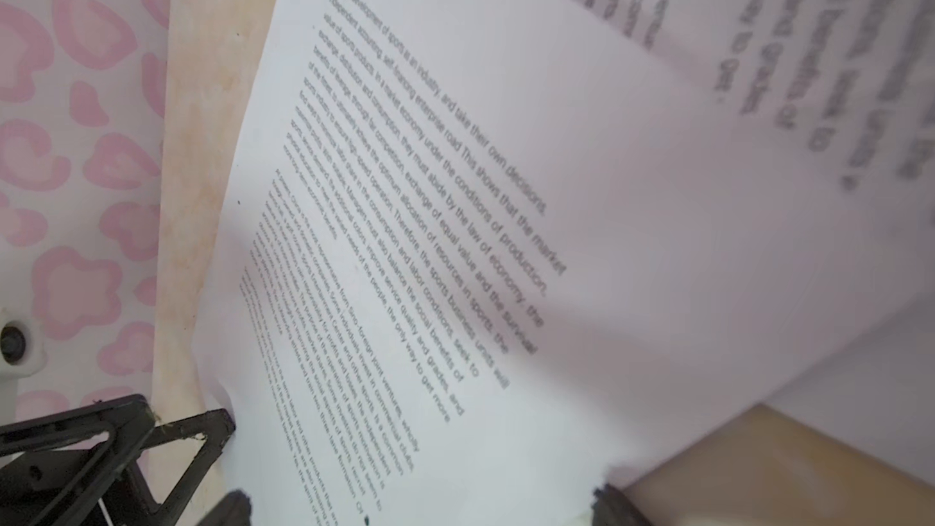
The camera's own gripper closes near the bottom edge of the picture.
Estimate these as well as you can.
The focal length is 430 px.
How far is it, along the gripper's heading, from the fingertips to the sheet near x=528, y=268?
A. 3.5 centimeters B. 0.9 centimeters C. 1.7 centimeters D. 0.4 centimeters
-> A
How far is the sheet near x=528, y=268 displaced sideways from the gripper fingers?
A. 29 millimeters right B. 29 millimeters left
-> A
